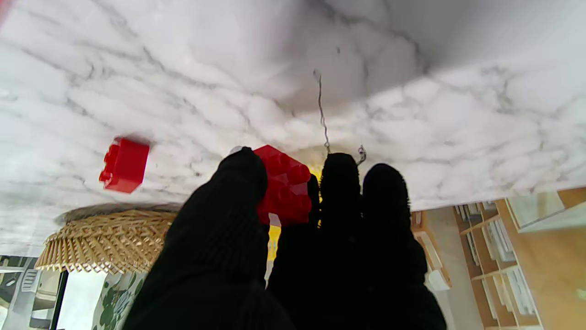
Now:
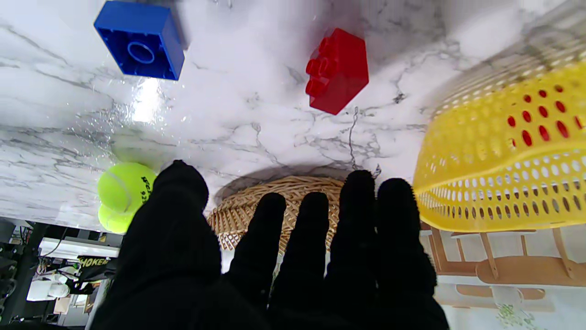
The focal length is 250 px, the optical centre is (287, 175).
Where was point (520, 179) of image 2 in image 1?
hidden
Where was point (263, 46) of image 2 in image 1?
[61, 137]
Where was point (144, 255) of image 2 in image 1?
on the gripper
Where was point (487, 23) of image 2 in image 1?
[230, 149]
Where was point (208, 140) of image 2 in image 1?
[30, 183]
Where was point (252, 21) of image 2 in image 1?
[43, 125]
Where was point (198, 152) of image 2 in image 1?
[20, 189]
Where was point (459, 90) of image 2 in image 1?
hidden
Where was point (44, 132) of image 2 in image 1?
out of view
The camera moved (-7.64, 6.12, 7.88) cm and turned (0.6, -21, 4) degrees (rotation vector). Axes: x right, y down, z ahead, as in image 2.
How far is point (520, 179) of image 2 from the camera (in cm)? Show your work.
In image 1: hidden, so can't triangulate
Estimated depth ≈ 23.2 cm
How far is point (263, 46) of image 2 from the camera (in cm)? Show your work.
In image 1: (61, 137)
Lens distortion: small
Corrected for the turn = (61, 137) rotated by (-0.6, 21, -4) degrees = (189, 157)
Parallax in y = 157 − 46 = 111 px
Pixels from centre = 157 − 175 = -18 px
Depth = (focal length × move down − pixels from centre × move ahead) ÷ parallax = (250 × 6.12 − (-18) × 7.88) ÷ 111 = (1530 − (-141.84)) ÷ 111 = 1671.84 ÷ 111 = 15.1 cm
